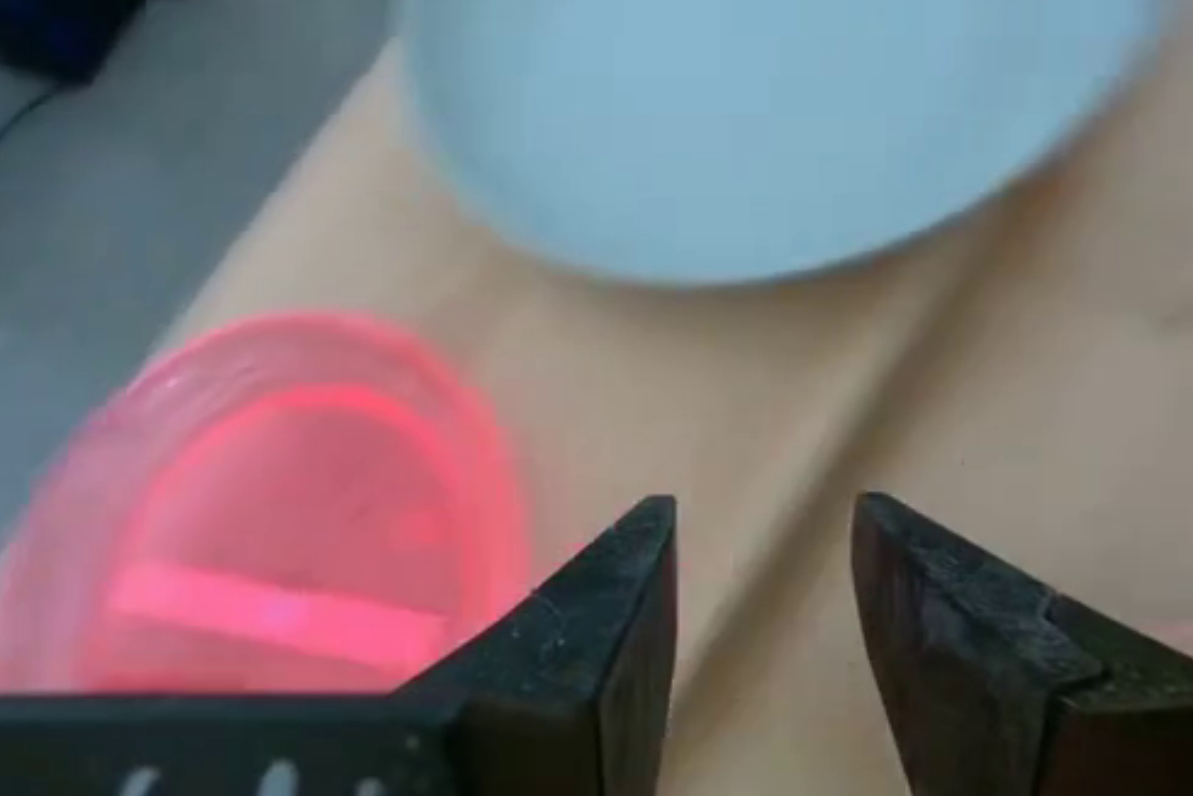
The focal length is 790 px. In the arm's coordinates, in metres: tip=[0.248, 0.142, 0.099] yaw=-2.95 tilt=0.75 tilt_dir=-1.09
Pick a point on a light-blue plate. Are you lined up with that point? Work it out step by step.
Light-blue plate: pixel (709, 120)
Going straight down, the gripper lands at: (838, 617)
Offset right in the picture ≈ -0.018 m
Offset up in the picture ≈ 0.111 m
Picture right, in the arm's axes = (cos(yaw), sin(yaw)) = (cos(-2.95), sin(-2.95)) = (-0.982, -0.190)
Picture up, in the arm's axes = (-sin(yaw), cos(yaw)) = (0.190, -0.982)
Move = offset right × picture right + offset up × picture up = -0.018 × (-0.982, -0.190) + 0.111 × (0.190, -0.982) = (0.039, -0.106) m
Target = tip + move = (0.248, 0.142) + (0.039, -0.106) = (0.287, 0.036) m
Length of the move = √(0.039² + (-0.106)²) = 0.113 m
Lined up (within 0.02 m)? 0.113 ≥ 0.02, so no
